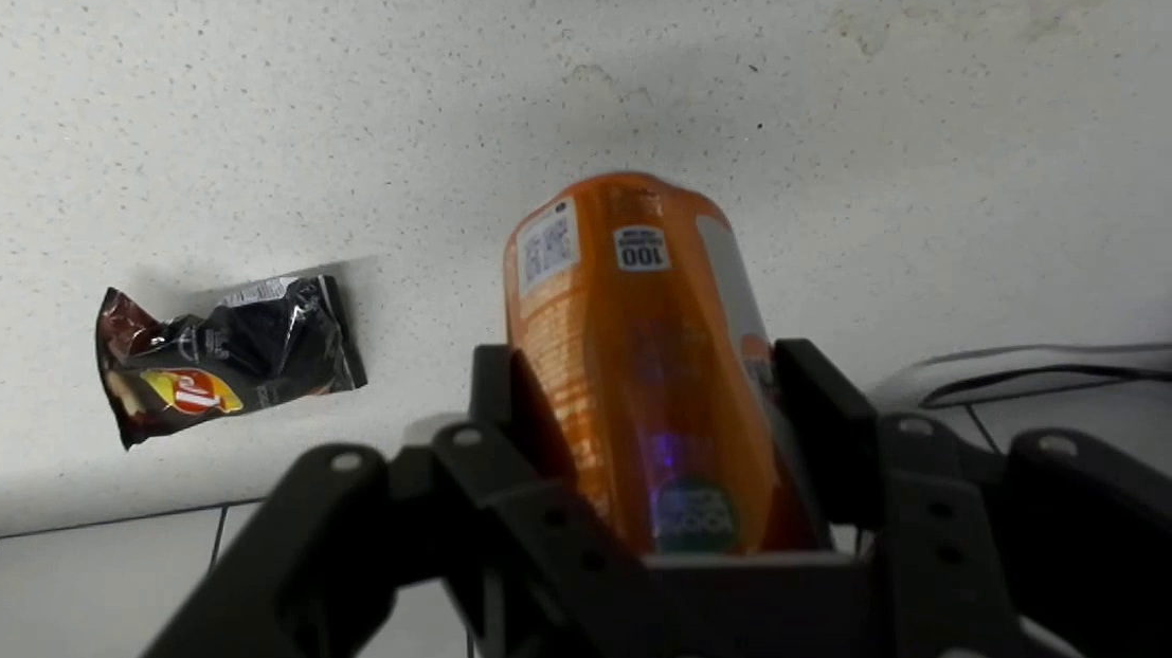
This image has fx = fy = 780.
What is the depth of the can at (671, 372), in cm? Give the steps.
True span ≈ 4.7 cm
Edges: (534, 415), (769, 343)
Span in pixels = √((769 - 534)² + (415 - 343)²) = 246 px
Distance = focal length · true span / span in pixels = 780 · 4.7 / 246 = 14.9 cm
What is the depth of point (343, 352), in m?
0.49
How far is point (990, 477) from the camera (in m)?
0.12
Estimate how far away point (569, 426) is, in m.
0.13
